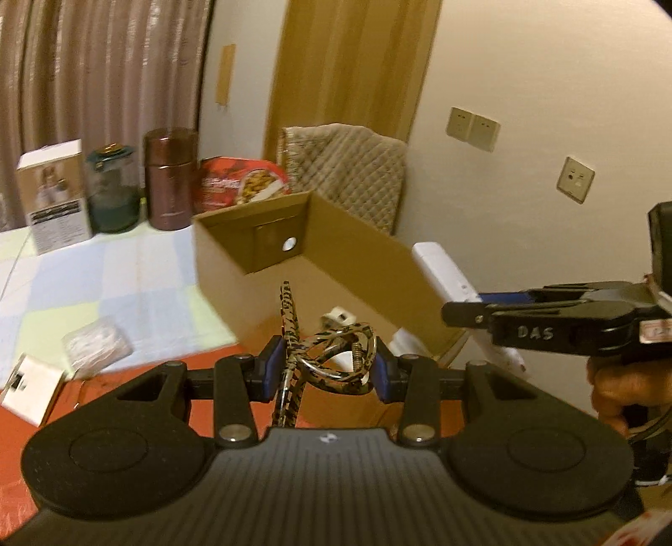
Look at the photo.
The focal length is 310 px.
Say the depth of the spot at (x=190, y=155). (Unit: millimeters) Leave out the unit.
540
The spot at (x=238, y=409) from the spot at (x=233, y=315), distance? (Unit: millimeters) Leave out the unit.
316
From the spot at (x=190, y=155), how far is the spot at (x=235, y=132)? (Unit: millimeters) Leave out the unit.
408
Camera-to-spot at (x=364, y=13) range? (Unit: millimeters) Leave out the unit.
623
